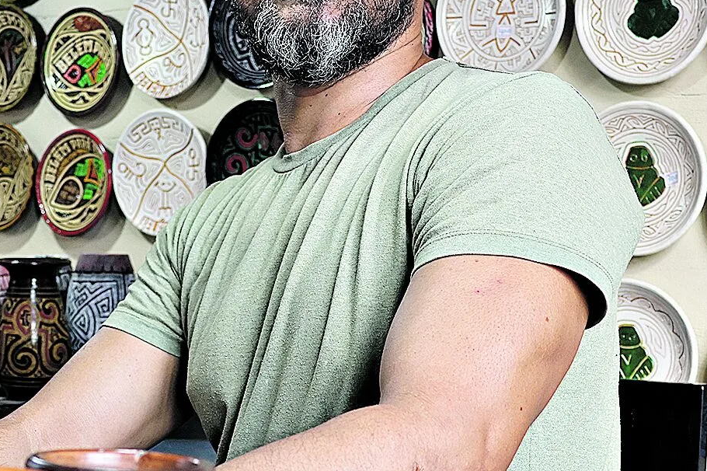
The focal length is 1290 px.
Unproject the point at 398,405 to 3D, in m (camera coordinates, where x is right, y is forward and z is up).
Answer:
(0.04, 1.29, -0.17)

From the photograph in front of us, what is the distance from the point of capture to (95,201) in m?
4.66

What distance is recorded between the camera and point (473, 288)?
1401 mm

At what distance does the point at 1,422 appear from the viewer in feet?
5.72

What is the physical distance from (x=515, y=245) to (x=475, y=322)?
0.37ft

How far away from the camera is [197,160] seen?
439cm

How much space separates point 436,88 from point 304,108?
25 centimetres

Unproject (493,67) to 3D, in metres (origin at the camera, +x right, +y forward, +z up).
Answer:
(0.40, 3.89, 0.49)

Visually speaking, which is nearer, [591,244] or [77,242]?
[591,244]

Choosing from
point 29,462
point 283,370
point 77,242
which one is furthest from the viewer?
point 77,242

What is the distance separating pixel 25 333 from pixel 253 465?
233cm

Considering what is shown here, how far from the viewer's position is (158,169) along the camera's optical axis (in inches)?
177

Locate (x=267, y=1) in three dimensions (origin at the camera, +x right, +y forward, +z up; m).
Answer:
(-0.14, 2.07, 0.37)

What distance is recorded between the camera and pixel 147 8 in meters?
4.55

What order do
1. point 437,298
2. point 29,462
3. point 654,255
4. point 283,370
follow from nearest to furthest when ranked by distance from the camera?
point 29,462, point 437,298, point 283,370, point 654,255

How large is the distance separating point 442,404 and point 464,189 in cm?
32

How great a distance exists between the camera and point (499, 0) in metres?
3.87

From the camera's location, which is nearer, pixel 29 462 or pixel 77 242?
pixel 29 462

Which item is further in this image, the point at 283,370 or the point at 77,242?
the point at 77,242

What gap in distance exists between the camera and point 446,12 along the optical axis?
393 centimetres

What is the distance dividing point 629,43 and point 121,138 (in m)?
1.84

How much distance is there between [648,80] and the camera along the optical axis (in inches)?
143

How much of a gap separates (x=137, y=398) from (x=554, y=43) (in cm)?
213
